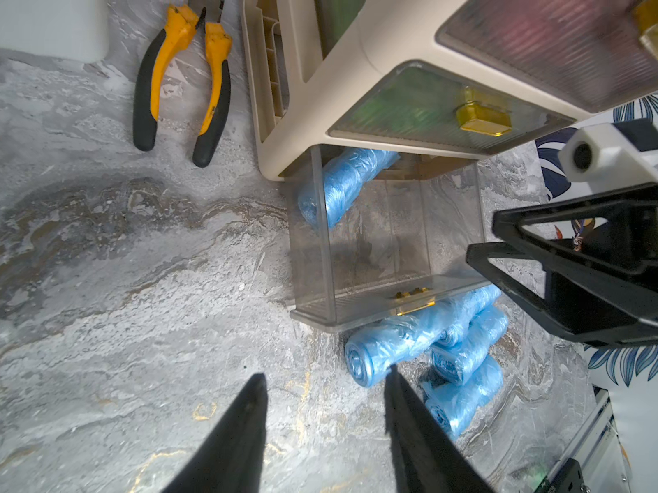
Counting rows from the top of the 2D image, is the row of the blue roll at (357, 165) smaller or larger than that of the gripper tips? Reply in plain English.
The row number is smaller for the blue roll at (357, 165).

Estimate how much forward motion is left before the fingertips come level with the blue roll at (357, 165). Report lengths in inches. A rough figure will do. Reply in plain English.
Moving straight along its axis, the tool tip reaches the level of the blue roll at (357, 165) after 6 inches.

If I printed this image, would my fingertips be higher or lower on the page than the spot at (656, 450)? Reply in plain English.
In the image, the fingertips appear higher than the spot at (656, 450).

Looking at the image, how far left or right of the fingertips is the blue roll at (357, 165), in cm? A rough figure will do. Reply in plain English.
The left-right offset of the blue roll at (357, 165) with respect to the end effector is 2 centimeters right.

